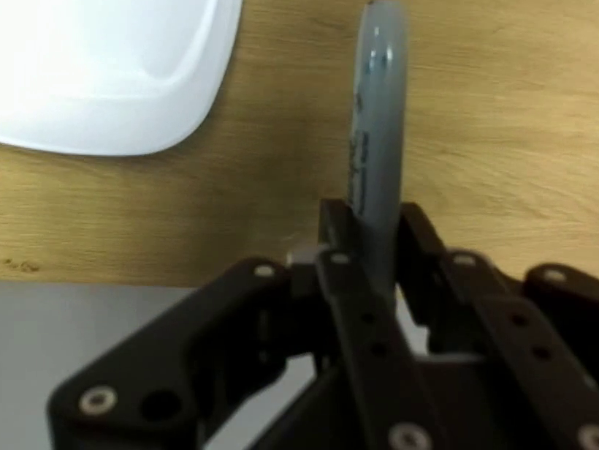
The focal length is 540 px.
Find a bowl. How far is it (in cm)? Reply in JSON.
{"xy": [47, 33], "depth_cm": 31.6}
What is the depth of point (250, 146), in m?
0.370
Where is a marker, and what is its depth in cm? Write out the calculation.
Position in the image: (383, 91)
Edge pixels: (350, 147), (401, 150)
Apparent size = sqrt((401 - 350)^2 + (150 - 147)^2) = 51 px
Physical size ≈ 1.5 cm
Depth = focal length * physical size / apparent size = 540 * 1.5 / 51 = 15.9 cm
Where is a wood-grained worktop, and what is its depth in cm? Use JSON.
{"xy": [537, 143], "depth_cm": 39.4}
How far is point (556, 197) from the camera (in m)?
0.421
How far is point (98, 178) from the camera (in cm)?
36.9
